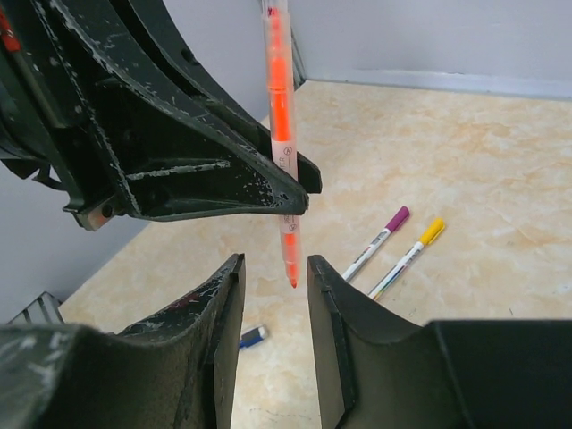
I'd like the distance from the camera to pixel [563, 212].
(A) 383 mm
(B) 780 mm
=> A
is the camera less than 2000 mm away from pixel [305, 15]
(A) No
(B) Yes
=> B
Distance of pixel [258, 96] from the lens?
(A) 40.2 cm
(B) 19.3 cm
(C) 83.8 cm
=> C
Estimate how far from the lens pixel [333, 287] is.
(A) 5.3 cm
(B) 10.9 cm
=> B
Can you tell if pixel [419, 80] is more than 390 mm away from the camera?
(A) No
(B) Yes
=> B
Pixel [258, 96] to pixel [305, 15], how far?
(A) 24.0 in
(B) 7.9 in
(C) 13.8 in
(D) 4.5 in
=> B
